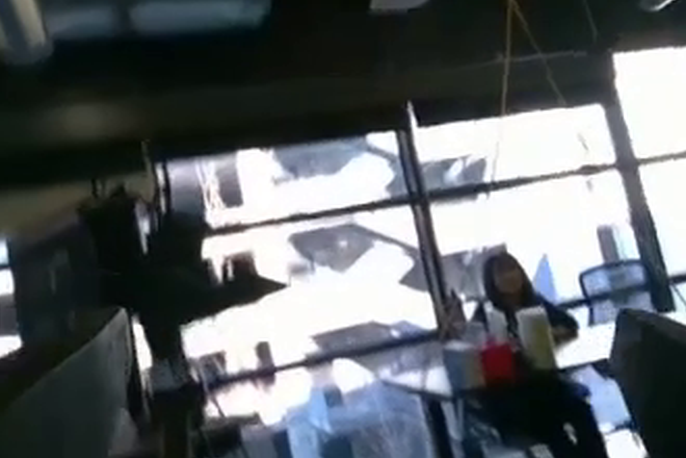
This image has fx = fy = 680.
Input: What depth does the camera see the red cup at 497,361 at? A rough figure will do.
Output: 245 cm
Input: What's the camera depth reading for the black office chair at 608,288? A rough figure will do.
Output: 411 cm
